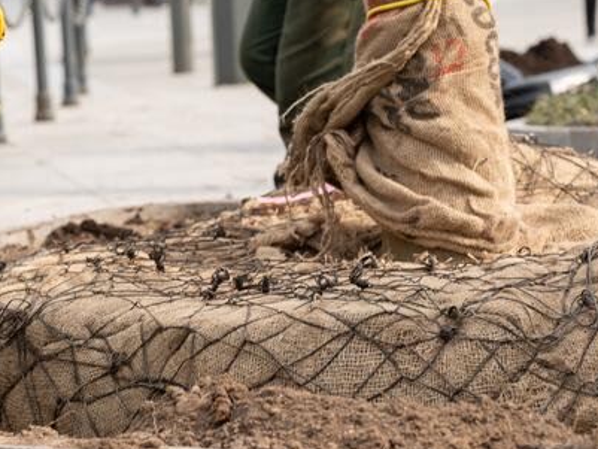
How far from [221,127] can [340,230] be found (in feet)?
46.2

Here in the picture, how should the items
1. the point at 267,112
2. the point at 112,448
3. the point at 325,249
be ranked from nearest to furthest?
the point at 112,448, the point at 325,249, the point at 267,112

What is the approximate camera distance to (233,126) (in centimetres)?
2298

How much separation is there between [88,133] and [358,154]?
14624mm

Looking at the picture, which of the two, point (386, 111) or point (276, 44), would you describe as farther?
point (276, 44)

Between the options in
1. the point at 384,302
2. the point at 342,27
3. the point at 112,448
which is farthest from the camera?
the point at 342,27

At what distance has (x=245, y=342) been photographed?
272 inches

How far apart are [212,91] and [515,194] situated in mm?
19984

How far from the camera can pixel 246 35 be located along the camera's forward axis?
13.2m

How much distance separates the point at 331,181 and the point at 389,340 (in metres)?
1.86

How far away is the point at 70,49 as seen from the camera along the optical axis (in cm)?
2722

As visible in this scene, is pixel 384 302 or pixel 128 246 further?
pixel 128 246

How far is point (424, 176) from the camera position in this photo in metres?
8.15

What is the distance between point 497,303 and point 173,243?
96.0 inches

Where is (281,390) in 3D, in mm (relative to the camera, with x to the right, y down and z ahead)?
(-33, 303, 6498)

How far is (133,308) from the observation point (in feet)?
24.0

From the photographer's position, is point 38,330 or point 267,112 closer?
point 38,330

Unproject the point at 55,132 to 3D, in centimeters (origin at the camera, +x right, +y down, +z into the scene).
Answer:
(-159, -61, 2329)

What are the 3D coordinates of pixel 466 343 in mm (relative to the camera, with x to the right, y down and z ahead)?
(314, 225, 6680)

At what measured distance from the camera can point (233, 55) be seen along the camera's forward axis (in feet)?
95.6

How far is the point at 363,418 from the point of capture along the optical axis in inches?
241

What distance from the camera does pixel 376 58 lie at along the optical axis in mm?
8248

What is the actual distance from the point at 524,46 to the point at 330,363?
25.4 meters
